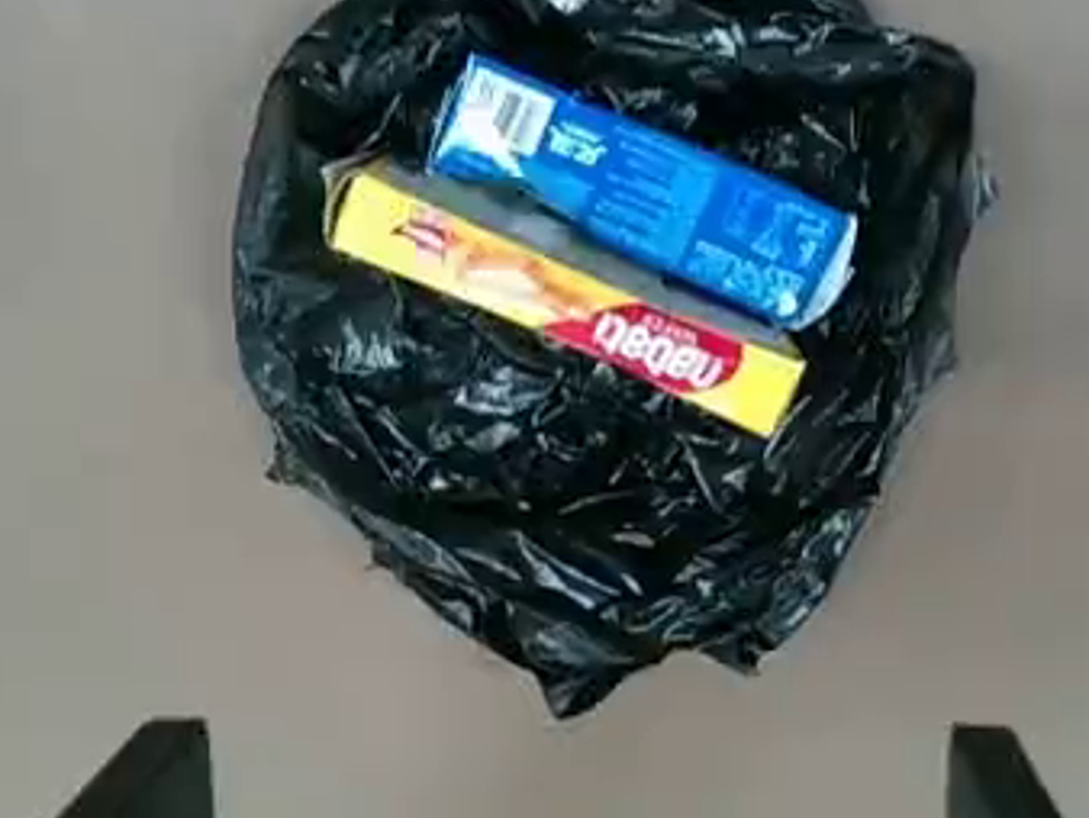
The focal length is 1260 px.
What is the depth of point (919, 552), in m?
0.652
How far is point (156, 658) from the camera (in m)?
0.655
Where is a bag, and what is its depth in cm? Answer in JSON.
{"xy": [581, 516], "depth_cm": 62.1}
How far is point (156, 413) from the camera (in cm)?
61.2
